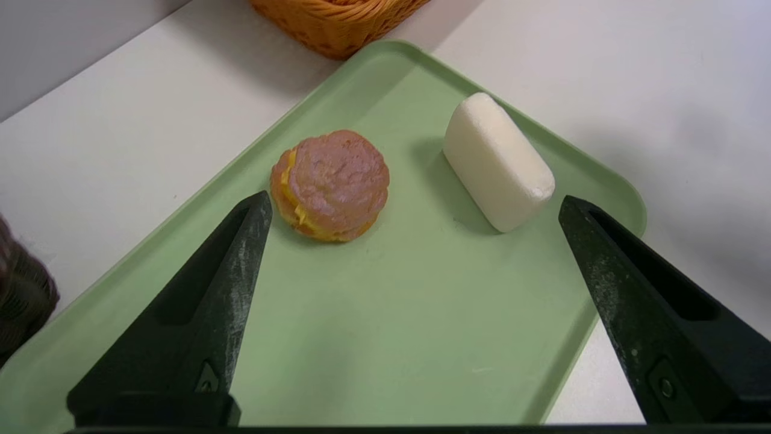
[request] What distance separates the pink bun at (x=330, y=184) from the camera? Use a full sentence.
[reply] The z-distance from the camera to the pink bun at (x=330, y=184) is 23 cm.
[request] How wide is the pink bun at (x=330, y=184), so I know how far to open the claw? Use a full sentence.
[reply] In reality, the pink bun at (x=330, y=184) is 8 cm wide.
